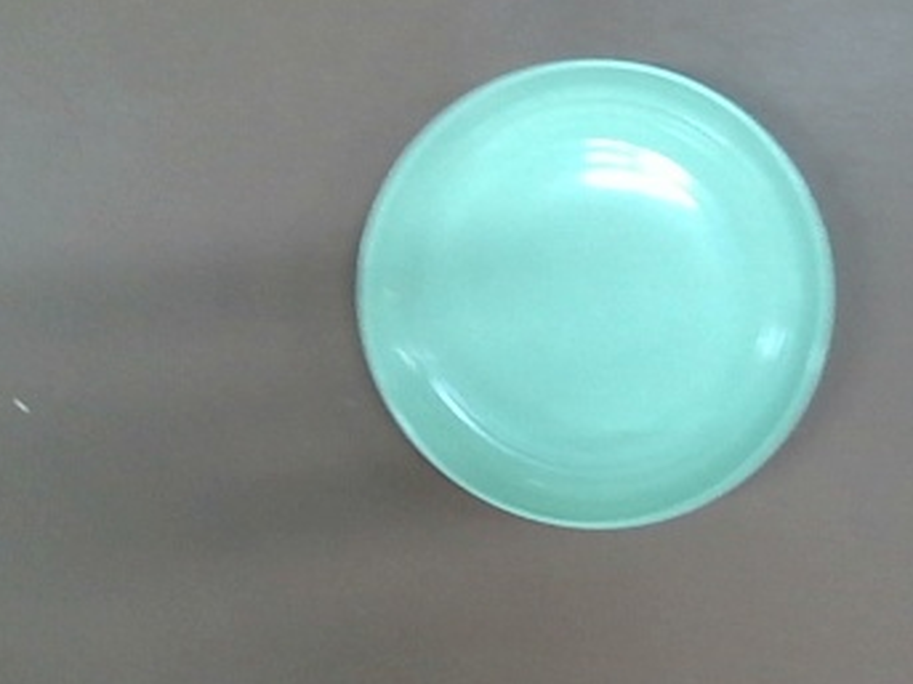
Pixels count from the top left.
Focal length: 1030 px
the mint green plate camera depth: 45.4 cm
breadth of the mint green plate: 19.9 cm
